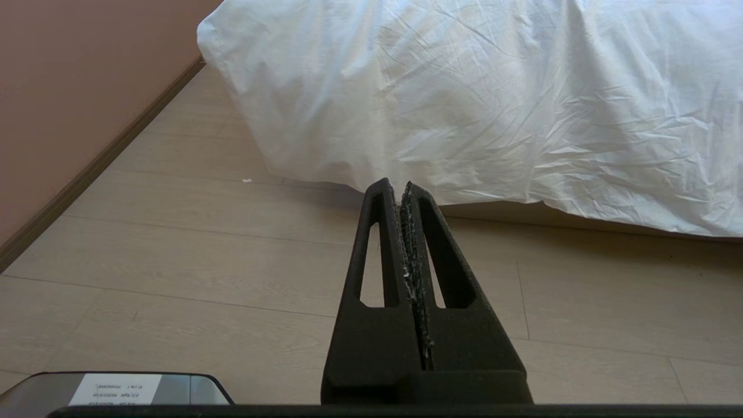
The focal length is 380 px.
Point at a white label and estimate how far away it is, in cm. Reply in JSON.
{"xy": [104, 389], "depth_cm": 45.6}
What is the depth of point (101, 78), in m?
1.110
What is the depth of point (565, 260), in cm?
90.3
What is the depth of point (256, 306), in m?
0.822
